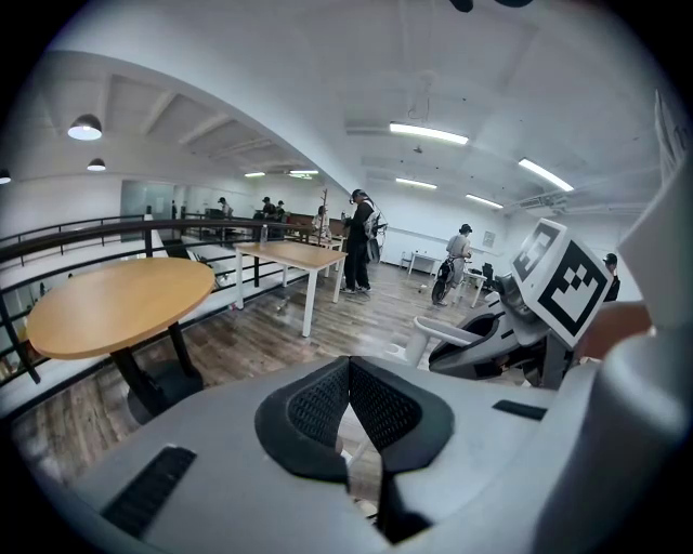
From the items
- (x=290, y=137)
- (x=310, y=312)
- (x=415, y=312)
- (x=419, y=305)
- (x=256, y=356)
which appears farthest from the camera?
(x=419, y=305)

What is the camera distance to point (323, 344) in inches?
58.44

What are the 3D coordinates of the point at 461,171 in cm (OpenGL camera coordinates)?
(313.4, 286.7, -348.4)

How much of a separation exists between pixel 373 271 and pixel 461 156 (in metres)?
3.787

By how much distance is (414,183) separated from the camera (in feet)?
13.806

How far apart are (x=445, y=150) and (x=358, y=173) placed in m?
2.579

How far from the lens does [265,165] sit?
5282 mm

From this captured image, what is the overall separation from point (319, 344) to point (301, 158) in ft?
8.947

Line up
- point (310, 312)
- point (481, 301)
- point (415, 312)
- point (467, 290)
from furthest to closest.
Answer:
point (467, 290)
point (481, 301)
point (415, 312)
point (310, 312)

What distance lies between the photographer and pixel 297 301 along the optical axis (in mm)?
2186

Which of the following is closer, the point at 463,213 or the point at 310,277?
the point at 310,277

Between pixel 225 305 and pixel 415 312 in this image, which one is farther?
pixel 415 312

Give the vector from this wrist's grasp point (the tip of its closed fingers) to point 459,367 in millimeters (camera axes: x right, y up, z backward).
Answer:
(106, -39, -24)

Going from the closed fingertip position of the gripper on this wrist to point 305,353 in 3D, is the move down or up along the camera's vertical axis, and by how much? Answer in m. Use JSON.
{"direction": "down", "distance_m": 0.621}

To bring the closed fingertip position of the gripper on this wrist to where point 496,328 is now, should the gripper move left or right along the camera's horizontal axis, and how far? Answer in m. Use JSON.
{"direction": "right", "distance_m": 0.135}

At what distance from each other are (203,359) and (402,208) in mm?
6213

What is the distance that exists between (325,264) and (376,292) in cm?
184.2

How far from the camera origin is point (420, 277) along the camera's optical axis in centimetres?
516.2

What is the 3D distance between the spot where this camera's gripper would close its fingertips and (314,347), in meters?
1.472

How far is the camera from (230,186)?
17.913 ft

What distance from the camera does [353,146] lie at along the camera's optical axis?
3726 mm

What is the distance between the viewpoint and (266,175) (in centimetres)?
558.6

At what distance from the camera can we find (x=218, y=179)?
493.5 centimetres

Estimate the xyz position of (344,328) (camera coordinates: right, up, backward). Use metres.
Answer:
(-0.025, -0.596, -1.807)

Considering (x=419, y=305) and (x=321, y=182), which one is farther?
(x=321, y=182)

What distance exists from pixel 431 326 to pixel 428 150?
462.6 centimetres

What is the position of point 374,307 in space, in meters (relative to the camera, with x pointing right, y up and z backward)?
(0.414, -0.488, -2.460)
